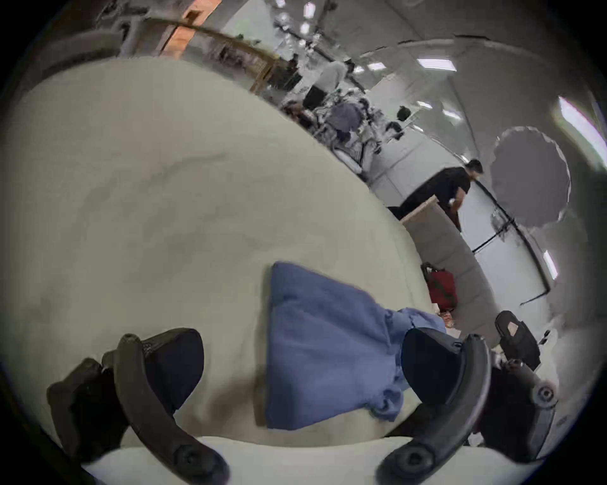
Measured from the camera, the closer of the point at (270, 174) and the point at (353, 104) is the point at (270, 174).
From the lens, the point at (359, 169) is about 2.41 meters away.
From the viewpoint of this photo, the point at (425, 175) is 2.47 meters away.
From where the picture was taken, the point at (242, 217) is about 0.20 meters away.
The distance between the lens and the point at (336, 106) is 2.39 meters.
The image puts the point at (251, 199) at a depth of 0.22 meters.
